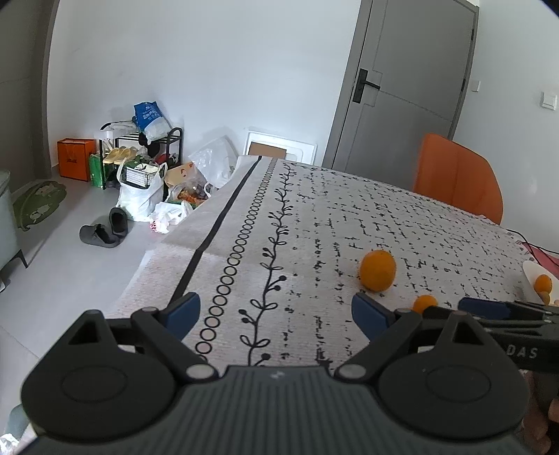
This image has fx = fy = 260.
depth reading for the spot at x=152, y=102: 1.6 m
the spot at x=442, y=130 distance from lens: 1.5 m
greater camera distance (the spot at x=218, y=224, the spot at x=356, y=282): The spot at x=218, y=224
